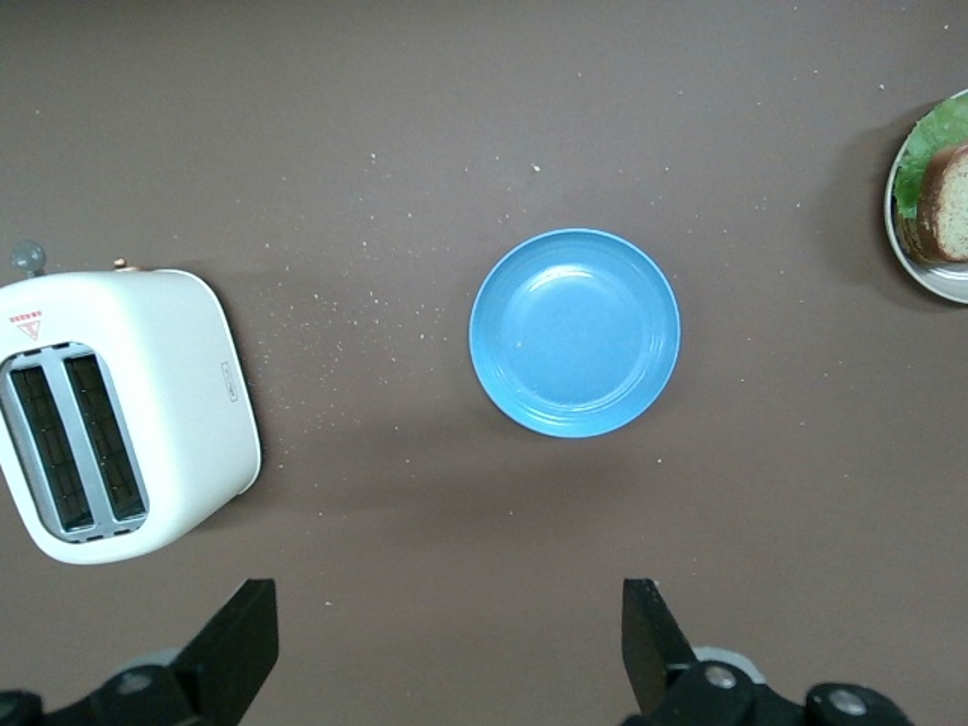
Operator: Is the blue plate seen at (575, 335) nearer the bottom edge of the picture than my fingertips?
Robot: No.
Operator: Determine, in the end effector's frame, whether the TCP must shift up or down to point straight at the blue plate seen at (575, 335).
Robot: It's up in the gripper's frame.
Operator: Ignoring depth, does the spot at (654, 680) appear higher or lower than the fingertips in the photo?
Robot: In the photo, the spot at (654, 680) appears lower than the fingertips.
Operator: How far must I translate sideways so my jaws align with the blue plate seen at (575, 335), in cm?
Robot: Probably 9.3 centimetres right.
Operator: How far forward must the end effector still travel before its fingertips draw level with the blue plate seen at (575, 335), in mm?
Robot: Still 409 millimetres.
